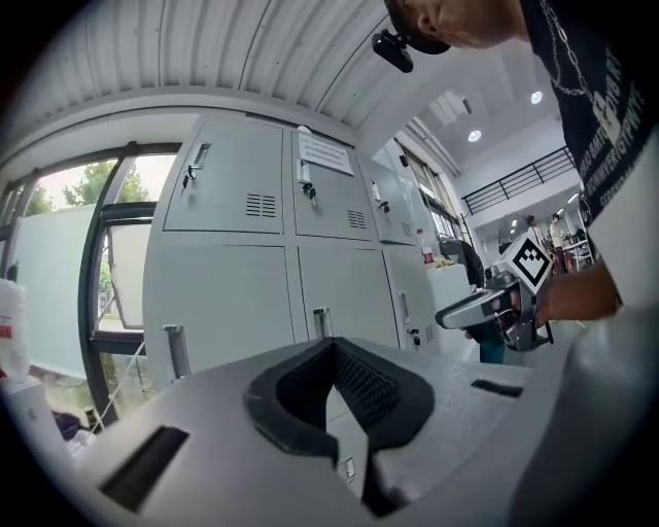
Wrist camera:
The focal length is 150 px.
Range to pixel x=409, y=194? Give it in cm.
98.0 cm
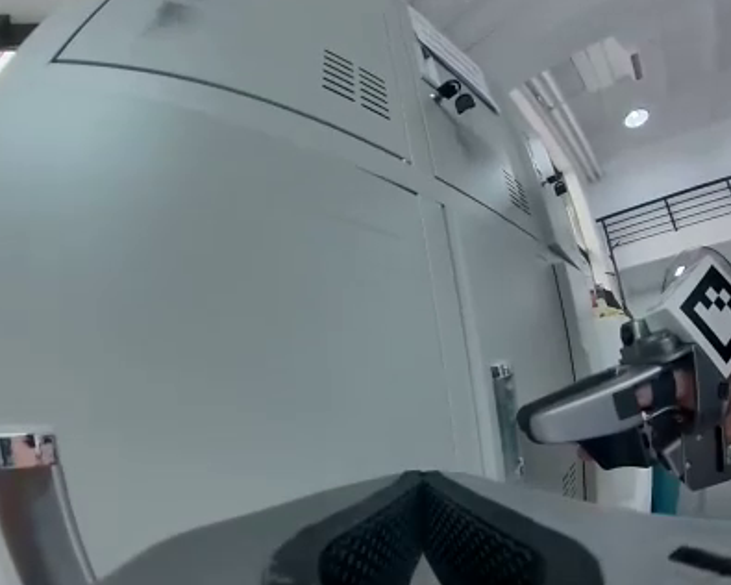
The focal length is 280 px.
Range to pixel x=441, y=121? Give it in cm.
29.8 cm
